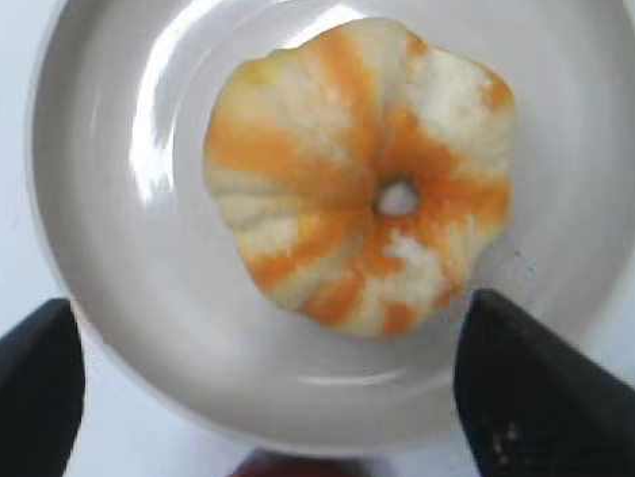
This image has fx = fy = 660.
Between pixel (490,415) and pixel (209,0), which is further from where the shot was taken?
Pixel (209,0)

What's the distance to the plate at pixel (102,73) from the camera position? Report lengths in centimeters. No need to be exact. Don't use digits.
Twenty-six centimetres

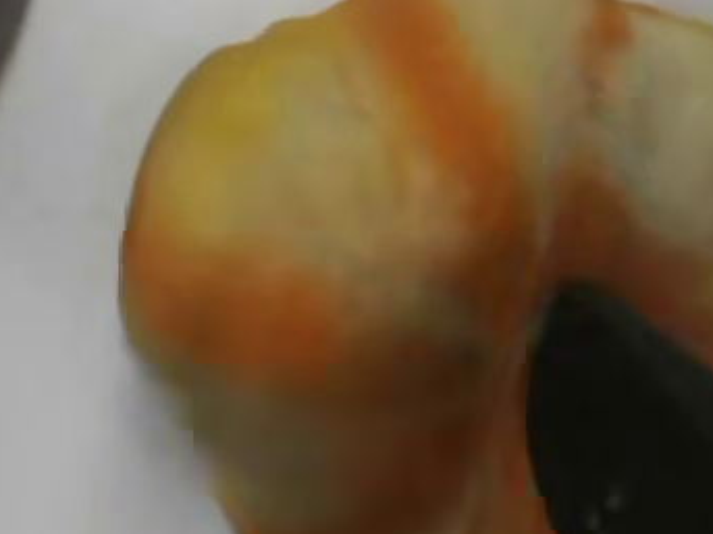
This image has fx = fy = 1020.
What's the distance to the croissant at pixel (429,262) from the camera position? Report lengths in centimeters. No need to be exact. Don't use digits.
Ten centimetres

